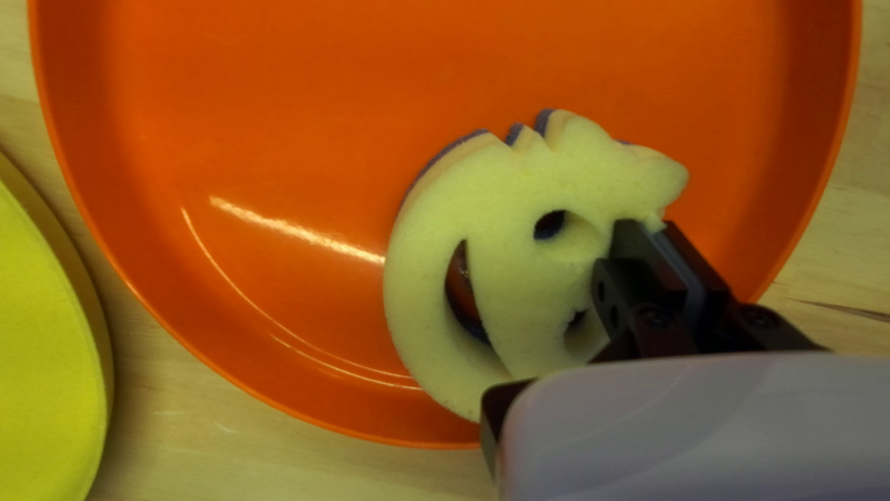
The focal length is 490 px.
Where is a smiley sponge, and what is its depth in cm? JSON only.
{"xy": [528, 186], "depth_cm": 14.7}
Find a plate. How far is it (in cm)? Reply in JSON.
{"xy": [232, 121], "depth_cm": 17.5}
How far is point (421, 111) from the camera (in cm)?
17.4
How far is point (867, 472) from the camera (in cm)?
6.2
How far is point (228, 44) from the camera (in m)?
0.167
